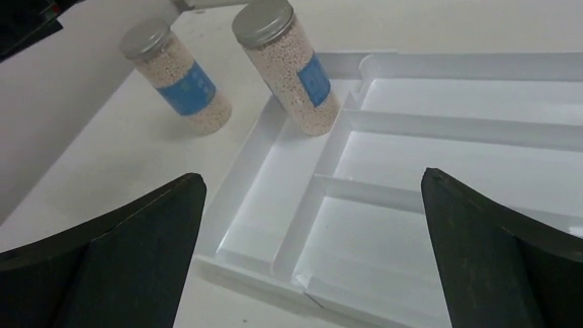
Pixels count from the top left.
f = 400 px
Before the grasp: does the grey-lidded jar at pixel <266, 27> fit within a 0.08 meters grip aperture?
Yes
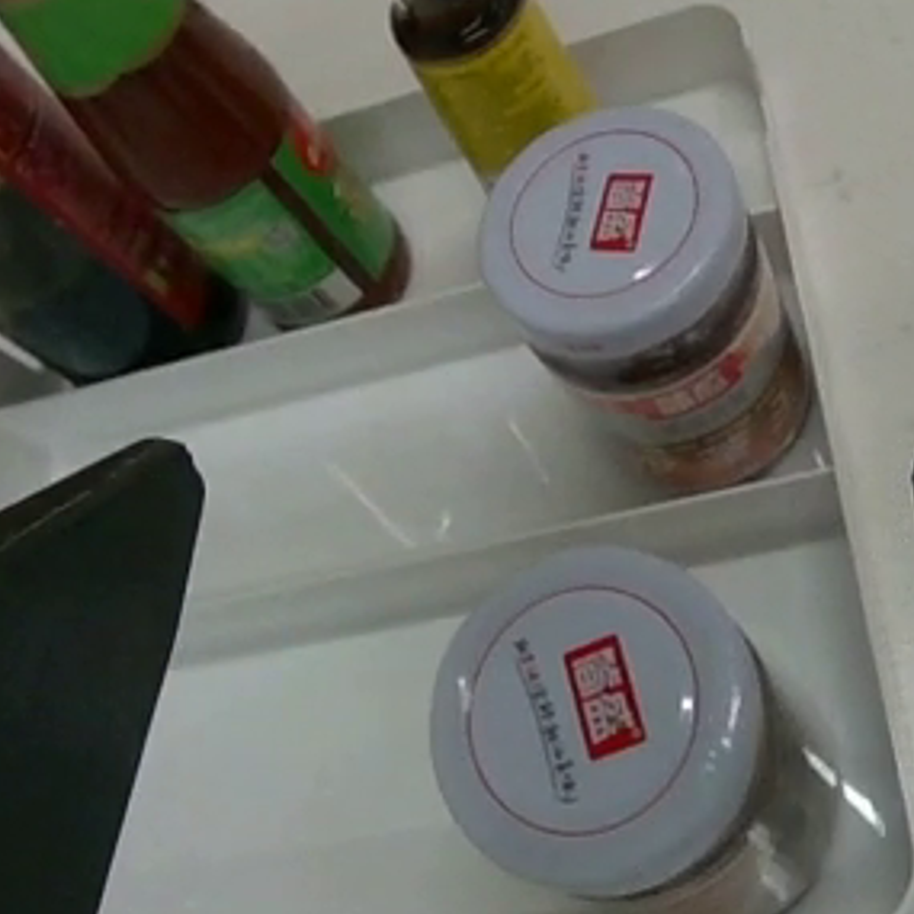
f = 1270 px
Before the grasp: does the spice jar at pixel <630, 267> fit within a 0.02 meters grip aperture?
No
